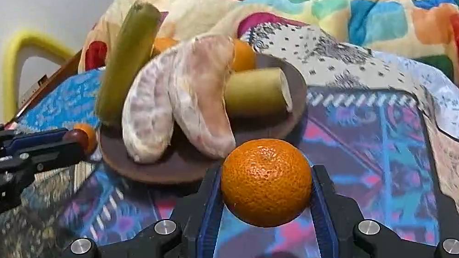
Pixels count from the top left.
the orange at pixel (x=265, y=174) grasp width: 1.4 in
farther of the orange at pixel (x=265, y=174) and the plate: the plate
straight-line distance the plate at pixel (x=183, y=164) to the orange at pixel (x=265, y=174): 4.8 in
